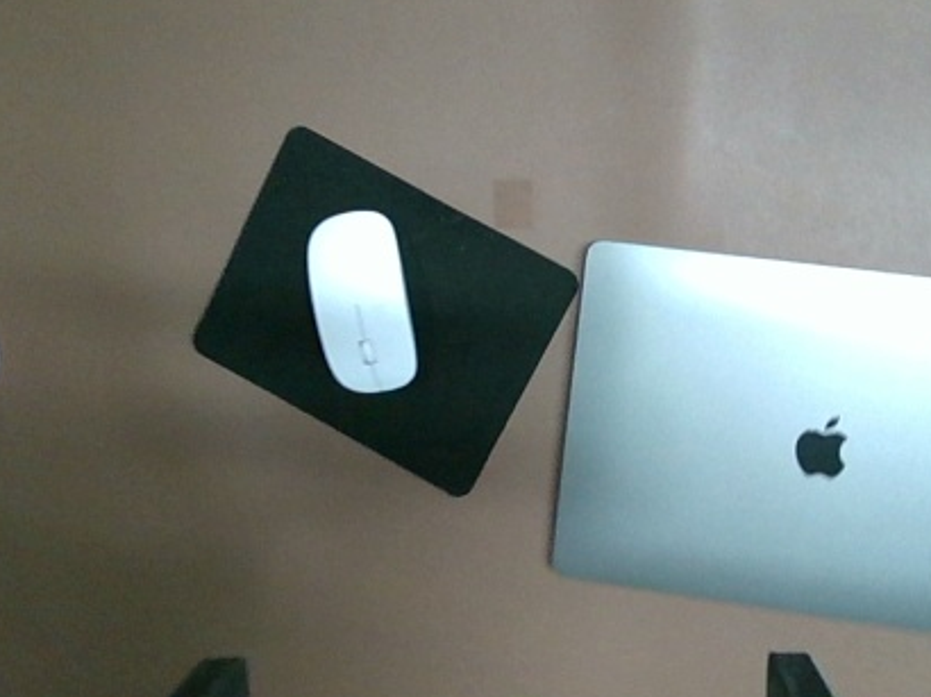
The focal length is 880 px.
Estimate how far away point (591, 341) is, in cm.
53.3
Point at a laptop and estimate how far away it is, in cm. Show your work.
Position in the image: (841, 443)
Edges: (810, 611), (851, 268)
Size in the image = √((851 − 810)² + (611 − 268)²) = 345 px
True size ≈ 20.9 cm
Distance = focal length × true size / size in the image = 880 × 20.9 / 345 = 53.3 cm
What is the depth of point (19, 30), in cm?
56.3
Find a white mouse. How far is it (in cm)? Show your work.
Position in the image: (357, 273)
Edges: (345, 212), (374, 391)
Size in the image = √((374 − 345)² + (391 − 212)²) = 181 px
True size ≈ 11.1 cm
Distance = focal length × true size / size in the image = 880 × 11.1 / 181 = 54.0 cm
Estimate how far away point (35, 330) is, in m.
0.586
